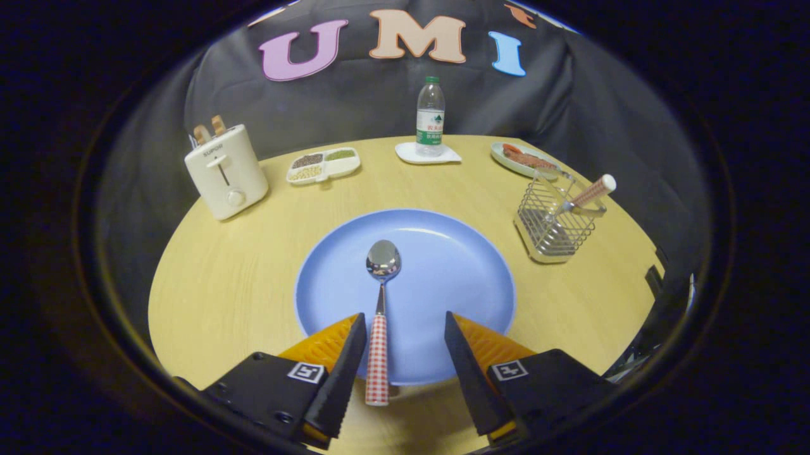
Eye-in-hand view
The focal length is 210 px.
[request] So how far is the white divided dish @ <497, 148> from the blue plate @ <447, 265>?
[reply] Around 475 mm
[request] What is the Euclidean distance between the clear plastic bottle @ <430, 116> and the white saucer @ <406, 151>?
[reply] Around 125 mm
